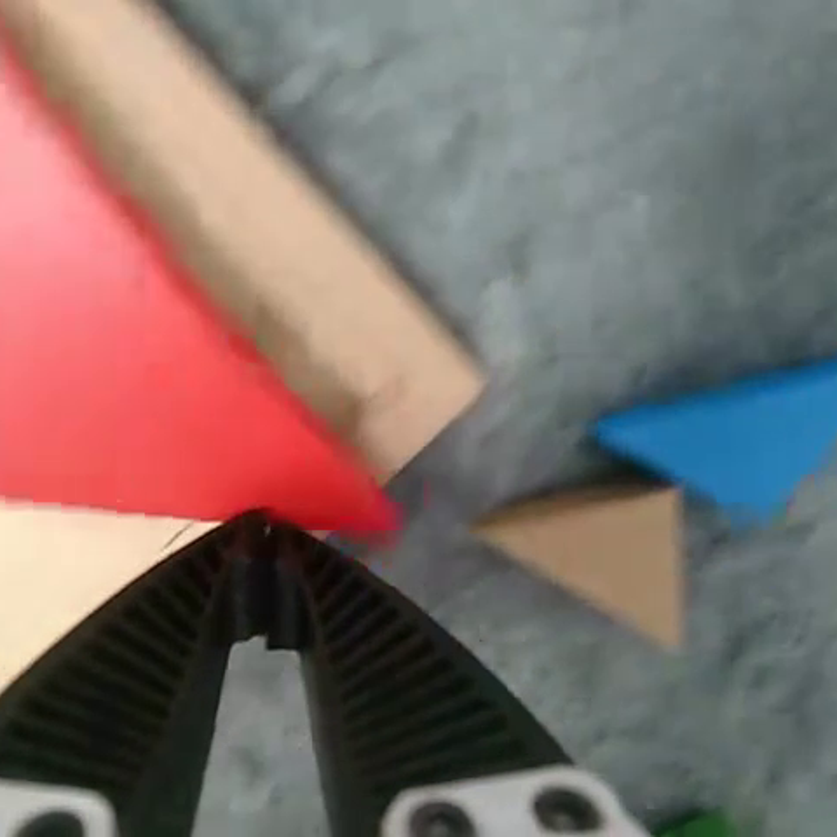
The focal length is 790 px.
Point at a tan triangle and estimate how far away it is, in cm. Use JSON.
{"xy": [600, 543], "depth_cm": 13.2}
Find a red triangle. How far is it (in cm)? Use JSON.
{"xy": [88, 367], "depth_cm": 11.8}
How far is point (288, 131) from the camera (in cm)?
11.4
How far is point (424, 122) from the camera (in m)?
0.12
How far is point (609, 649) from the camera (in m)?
0.15
